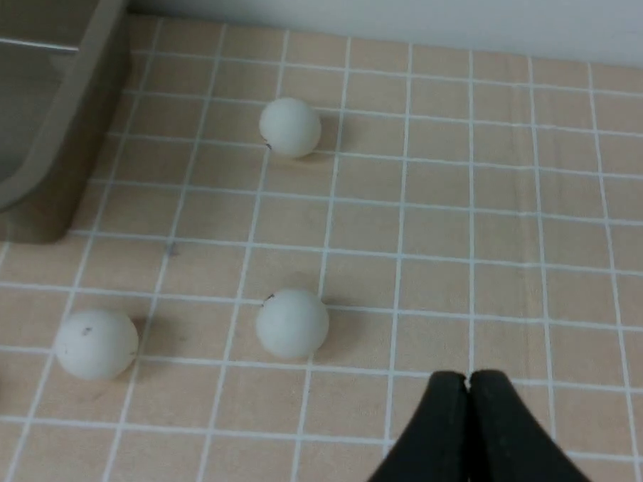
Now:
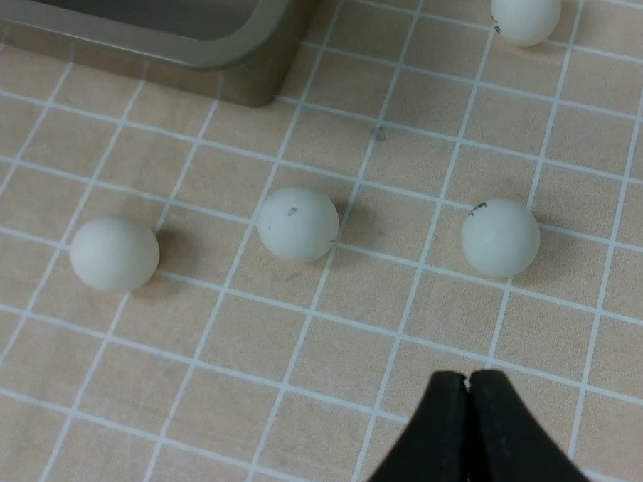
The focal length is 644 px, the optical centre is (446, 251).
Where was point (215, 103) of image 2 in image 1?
[6, 245]
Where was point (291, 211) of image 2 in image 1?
[86, 331]
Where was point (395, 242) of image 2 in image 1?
[197, 345]
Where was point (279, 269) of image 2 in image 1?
[83, 391]
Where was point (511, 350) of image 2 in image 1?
[319, 423]
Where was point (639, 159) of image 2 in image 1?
[407, 238]
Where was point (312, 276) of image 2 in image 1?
[118, 391]
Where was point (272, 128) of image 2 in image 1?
[65, 260]
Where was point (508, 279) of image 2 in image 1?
[308, 360]
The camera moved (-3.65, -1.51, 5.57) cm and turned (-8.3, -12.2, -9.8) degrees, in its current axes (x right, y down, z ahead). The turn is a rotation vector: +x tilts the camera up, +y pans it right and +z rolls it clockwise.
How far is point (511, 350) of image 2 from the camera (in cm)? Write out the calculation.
Match in image 1: (319, 423)
Lens distortion: small
Without the rotation = (319, 423) rotated by (8.3, 12.2, 9.8) degrees = (441, 312)
Shift in x = 441 - 511 = -70 px
Pixels from centre = 441 - 446 = -5 px
Depth = (focal length * move right - pixels from centre * move ahead) / shift = (644 * (-3.65) - (-5) * 5.57) / (-70) = (-2350.6 - (-27.85)) / (-70) = -2322.75 / (-70) = 33.2 cm
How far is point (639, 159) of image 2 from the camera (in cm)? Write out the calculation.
Match in image 1: (407, 238)
Lens distortion: small
Without the rotation = (407, 238) rotated by (8.3, 12.2, 9.8) degrees = (556, 149)
Shift in x = 556 - 639 = -83 px
Pixels from centre = 556 - 446 = 110 px
Depth = (focal length * move right - pixels from centre * move ahead) / shift = (644 * (-3.65) - 110 * 5.57) / (-83) = (-2350.6 - 612.7) / (-83) = -2963.3 / (-83) = 35.7 cm
